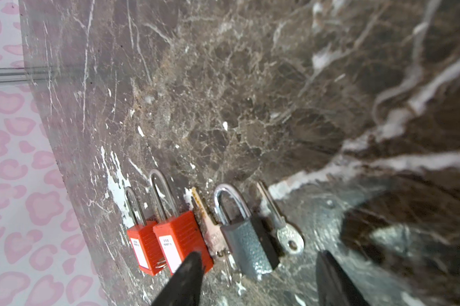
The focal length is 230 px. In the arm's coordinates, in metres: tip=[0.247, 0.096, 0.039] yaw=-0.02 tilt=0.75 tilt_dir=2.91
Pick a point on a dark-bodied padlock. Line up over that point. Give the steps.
Dark-bodied padlock: at (246, 234)
Where the gripper would land: (296, 224)
Error right in the image: about -0.024 m
Error up in the image: about -0.012 m
Image right, in the arm's axes = (cos(yaw), sin(yaw)) = (cos(-0.02), sin(-0.02)) = (1.000, -0.020)
Image up, in the arm's axes = (-sin(yaw), cos(yaw)) = (0.020, 1.000)
Move = error right * image right + error up * image up = -0.024 * (1.000, -0.020) + (-0.012) * (0.020, 1.000) = (-0.024, -0.012) m
Goal = tip + move = (0.247, 0.096) + (-0.024, -0.012) = (0.223, 0.084) m
Length of the move = sqrt((-0.024)^2 + (-0.012)^2) = 0.027 m
Lined up to begin with (within 0.02 m)? 0.027 >= 0.02, so no
